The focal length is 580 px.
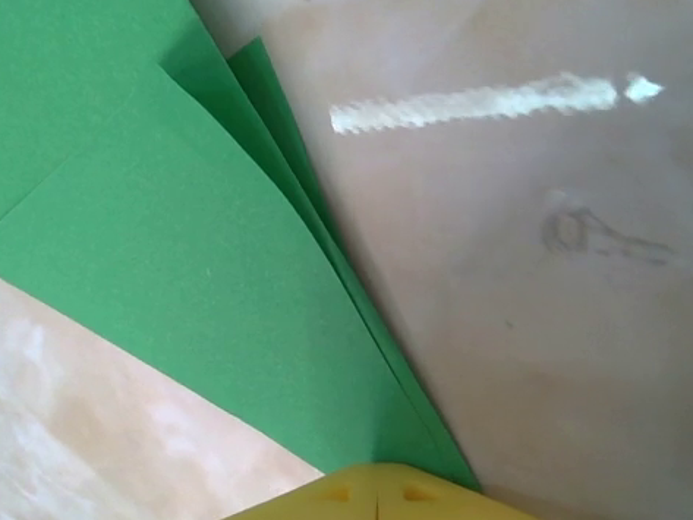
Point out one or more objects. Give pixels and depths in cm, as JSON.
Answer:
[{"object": "green paper", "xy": [172, 239], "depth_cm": 9.8}]

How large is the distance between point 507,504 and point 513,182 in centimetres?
4.6

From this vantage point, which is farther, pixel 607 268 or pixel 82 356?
pixel 82 356

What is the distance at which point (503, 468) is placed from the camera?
78 mm

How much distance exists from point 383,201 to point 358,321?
0.018m

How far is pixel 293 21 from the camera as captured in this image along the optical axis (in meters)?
0.076

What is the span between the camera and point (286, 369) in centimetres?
9.3

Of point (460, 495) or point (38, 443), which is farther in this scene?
point (38, 443)

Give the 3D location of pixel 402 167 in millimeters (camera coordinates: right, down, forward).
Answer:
(7, -12, 74)

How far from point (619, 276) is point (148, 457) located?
0.109m

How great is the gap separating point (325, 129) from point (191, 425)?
7.0 cm

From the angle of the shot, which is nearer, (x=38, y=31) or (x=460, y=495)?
(x=460, y=495)

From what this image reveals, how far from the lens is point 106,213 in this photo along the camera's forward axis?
10.6 cm

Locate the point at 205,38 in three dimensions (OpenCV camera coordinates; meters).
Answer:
(-0.020, -0.031, 0.082)

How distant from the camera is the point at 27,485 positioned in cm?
17.3

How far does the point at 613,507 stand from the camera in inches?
2.79

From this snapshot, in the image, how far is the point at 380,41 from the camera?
0.071m

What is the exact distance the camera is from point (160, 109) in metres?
0.090
